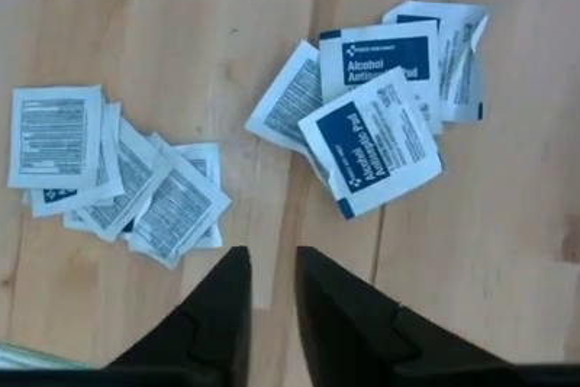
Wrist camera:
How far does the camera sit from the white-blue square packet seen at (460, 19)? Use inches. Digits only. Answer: 8.0
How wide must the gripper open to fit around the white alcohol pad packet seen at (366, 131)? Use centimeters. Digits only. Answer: 4.6
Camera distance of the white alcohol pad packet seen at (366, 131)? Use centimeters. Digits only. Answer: 20.7
